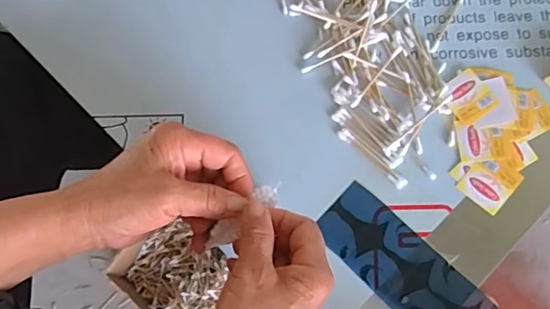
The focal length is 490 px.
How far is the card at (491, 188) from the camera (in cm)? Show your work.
Edges: (457, 163), (507, 200)
Actual span ≈ 5.3 cm
Span in the image = √((507 - 457)² + (200 - 163)²) = 62 px
Distance = focal length × actual span / span in the image = 490 × 5.3 / 62 = 41.9 cm
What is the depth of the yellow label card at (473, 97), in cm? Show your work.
Edges: (452, 79), (482, 117)
Actual span ≈ 4.3 cm
Span in the image = √((482 - 452)² + (117 - 79)²) = 48 px
Distance = focal length × actual span / span in the image = 490 × 4.3 / 48 = 43.9 cm
